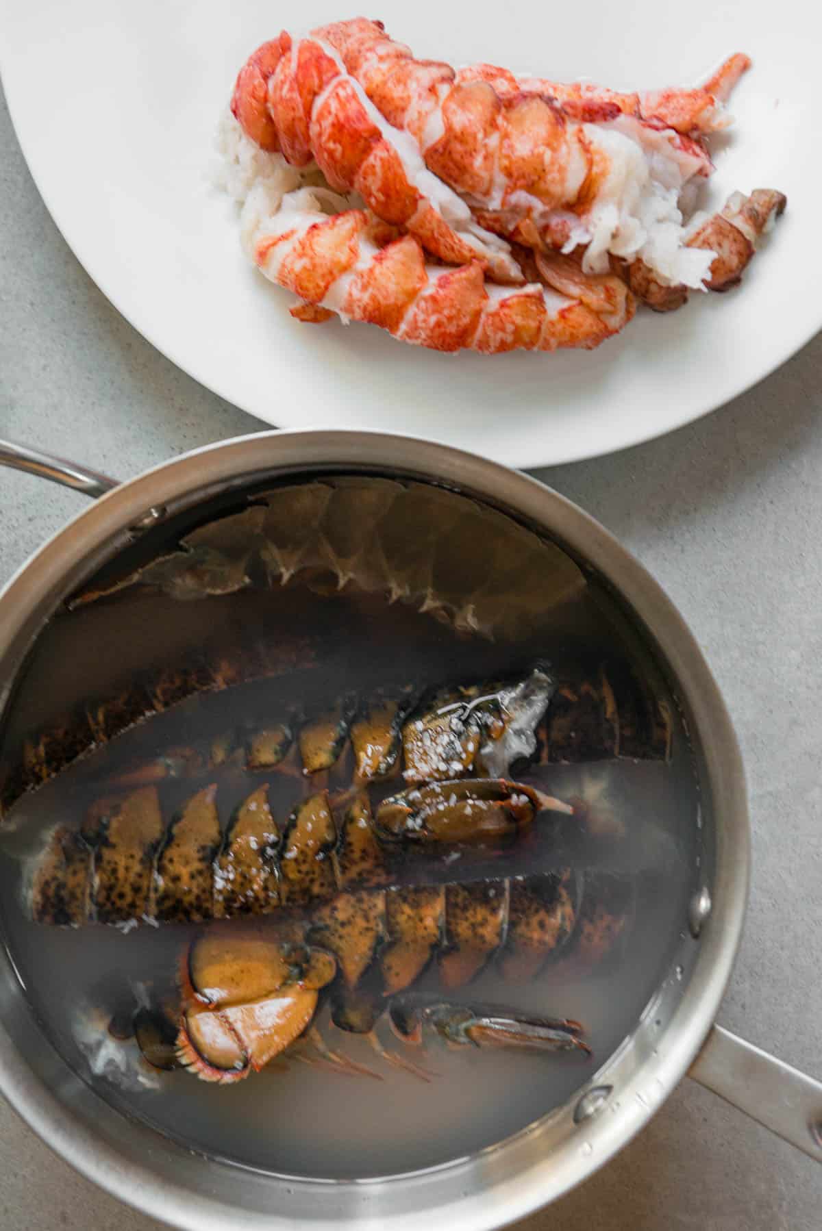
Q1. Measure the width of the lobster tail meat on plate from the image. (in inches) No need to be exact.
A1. 3 inches or so.

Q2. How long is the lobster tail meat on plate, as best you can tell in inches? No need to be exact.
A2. I'd put the lobster tail meat on plate at 6 inches.

